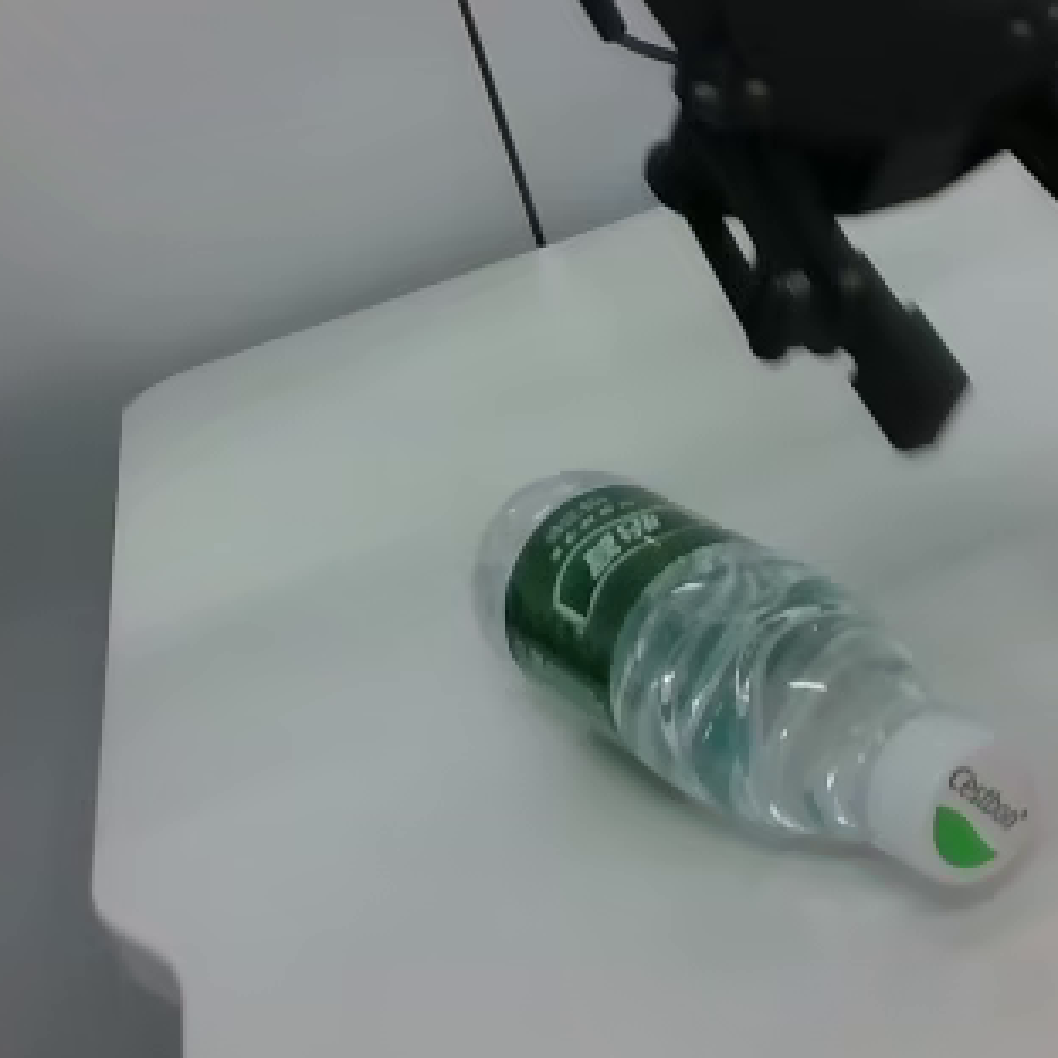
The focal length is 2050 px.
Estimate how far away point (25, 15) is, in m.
0.826
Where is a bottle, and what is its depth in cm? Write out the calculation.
Pixel: (747, 683)
Opposite edges: (678, 796), (832, 581)
Apparent size = sqrt((832 - 678)^2 + (796 - 581)^2) = 264 px
Real size ≈ 6.1 cm
Depth = focal length * real size / apparent size = 2050 * 6.1 / 264 = 47.4 cm
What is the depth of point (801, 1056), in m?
0.406
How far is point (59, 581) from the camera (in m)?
0.930
